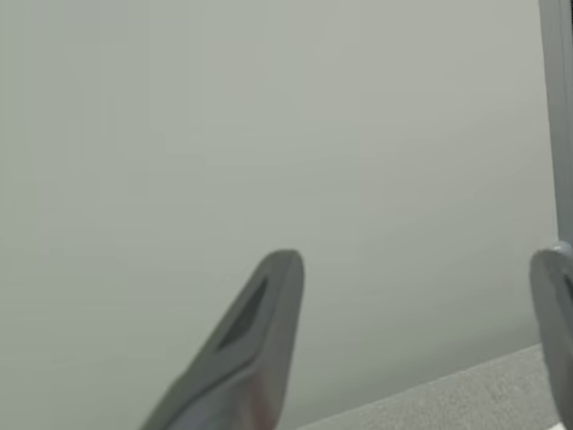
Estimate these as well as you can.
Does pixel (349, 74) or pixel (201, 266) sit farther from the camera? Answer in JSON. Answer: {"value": "pixel (201, 266)"}
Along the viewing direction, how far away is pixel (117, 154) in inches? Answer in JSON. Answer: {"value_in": 20.3}
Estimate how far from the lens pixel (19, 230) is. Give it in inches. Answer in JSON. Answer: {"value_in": 21.6}
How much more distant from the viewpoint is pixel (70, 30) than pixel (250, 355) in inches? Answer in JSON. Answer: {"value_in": 15.3}
